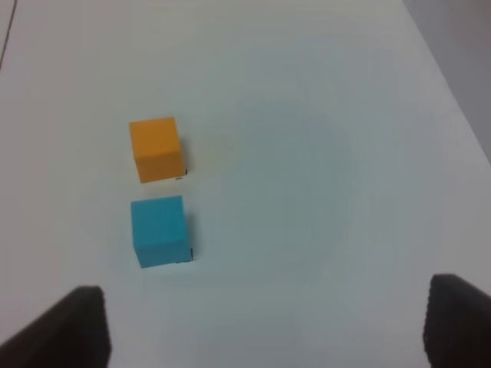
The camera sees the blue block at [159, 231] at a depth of 35.8 cm.
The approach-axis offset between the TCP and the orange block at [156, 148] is 28.7 cm.
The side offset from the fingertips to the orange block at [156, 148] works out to 7.2 cm left.
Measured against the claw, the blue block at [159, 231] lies left.
